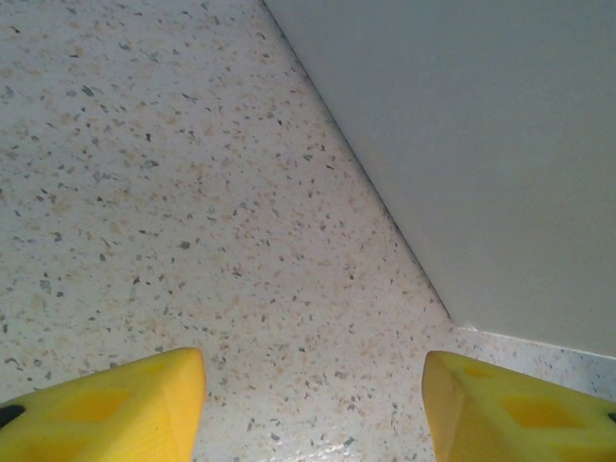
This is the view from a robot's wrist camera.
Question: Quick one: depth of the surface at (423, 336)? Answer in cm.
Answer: 19.0cm

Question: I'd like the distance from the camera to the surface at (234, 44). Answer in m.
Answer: 0.183m

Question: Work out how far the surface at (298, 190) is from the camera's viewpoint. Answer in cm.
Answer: 18.1cm

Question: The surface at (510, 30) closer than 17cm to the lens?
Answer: yes

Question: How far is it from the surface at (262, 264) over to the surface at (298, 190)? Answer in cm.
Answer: 3.9cm

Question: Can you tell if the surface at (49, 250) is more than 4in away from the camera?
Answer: yes

